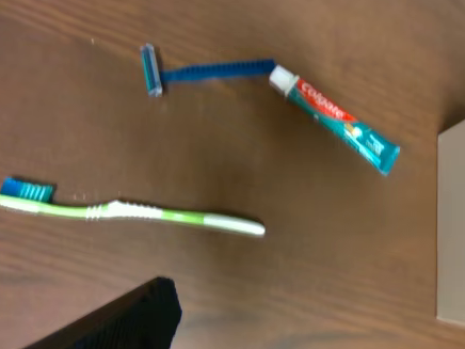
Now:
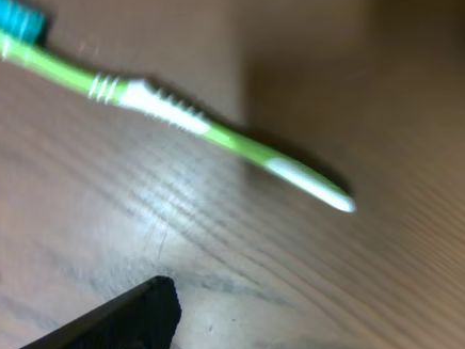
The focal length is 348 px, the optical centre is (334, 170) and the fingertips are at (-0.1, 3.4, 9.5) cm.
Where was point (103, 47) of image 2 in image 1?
[88, 192]
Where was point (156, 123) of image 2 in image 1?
[129, 223]
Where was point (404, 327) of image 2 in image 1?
[339, 303]
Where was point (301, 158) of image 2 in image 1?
[225, 212]
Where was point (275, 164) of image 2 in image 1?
[208, 219]
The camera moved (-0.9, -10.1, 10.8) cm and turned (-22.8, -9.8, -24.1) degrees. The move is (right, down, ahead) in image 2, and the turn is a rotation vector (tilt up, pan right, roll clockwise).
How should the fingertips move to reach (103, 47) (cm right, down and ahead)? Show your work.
Match in image 1: (88, 192)
Lens distortion: small
Corrected for the turn = (88, 192) rotated by (22.8, 9.8, 24.1) degrees = (188, -37)
Shift in x = 188 - 103 = 85 px
Pixels from centre = 188 - 334 = -146 px
Depth = (focal length * move right - pixels from centre * move ahead) / shift = (348 * (-0.9) - (-146) * 10.8) / 85 = (-313.2 - (-1576.8)) / 85 = 1263.6 / 85 = 14.9 cm
Right of the camera = (x - centre x) * depth / focal length = (103 - 334) * 14.9 / 348 = -9.9 cm
Down from the camera = (y - centre y) * depth / focal length = (47 - 170) * 14.9 / 348 = -5.3 cm
Offset = (right, down, depth) - fingertips = (-9.9, -5.3, 14.9) - (-0.1, 3.4, 9.5) = (-9.8, -8.7, 5.4) cm
Would closing now pinch that exact spot? no
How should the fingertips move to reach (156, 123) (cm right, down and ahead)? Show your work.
Match in image 1: (129, 223)
Lens distortion: small
Corrected for the turn = (129, 223) rotated by (22.8, 9.8, 24.1) degrees = (217, 11)
Shift in y = 11 - 123 = -112 px
Pixels from centre = 11 - 170 = -159 px
Depth = (focal length * move down - pixels from centre * move ahead) / shift = (348 * (-10.1) - (-159) * 10.8) / (-112) = (-3514.8 - (-1717.2)) / (-112) = -1797.6 / (-112) = 16.1 cm
Right of the camera = (x - centre x) * depth / focal length = (156 - 334) * 16.1 / 348 = -8.2 cm
Down from the camera = (y - centre y) * depth / focal length = (123 - 170) * 16.1 / 348 = -2.2 cm
Offset = (right, down, depth) - fingertips = (-8.2, -2.2, 16.1) - (-0.1, 3.4, 9.5) = (-8.1, -5.6, 6.6) cm
Would closing now pinch that exact spot? no
